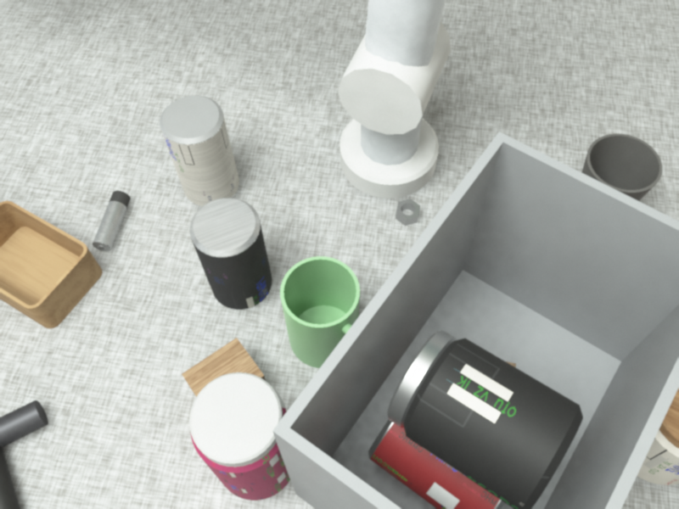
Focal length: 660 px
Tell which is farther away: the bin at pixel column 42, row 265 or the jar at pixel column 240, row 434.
the bin

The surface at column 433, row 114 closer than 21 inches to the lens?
no

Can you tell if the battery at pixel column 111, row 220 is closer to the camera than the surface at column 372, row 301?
no

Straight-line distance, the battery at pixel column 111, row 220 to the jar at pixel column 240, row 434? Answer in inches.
around 13.8 inches

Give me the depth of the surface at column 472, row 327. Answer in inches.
around 27.3 inches

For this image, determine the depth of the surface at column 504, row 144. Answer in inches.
around 21.2 inches

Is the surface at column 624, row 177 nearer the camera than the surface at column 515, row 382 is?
no

